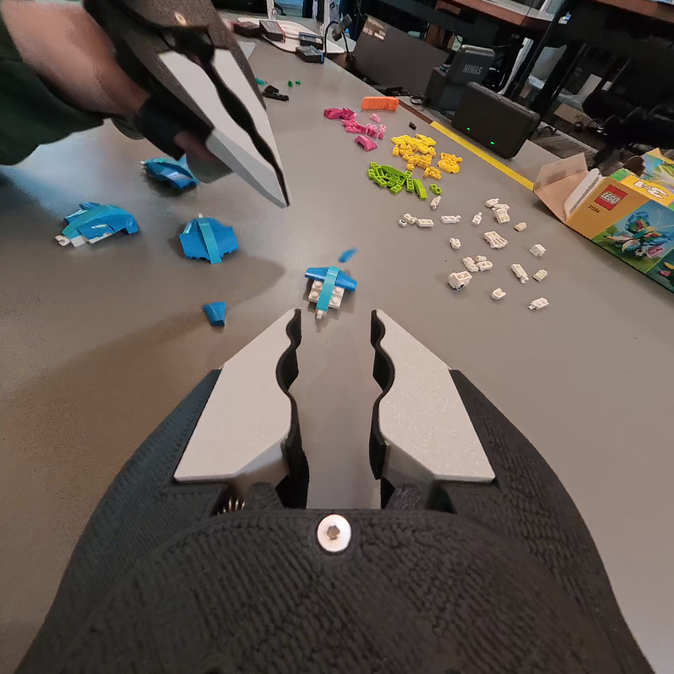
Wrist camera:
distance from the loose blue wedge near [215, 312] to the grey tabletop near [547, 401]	24 centimeters.
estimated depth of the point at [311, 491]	15 centimeters.
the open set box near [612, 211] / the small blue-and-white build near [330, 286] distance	35 centimeters.
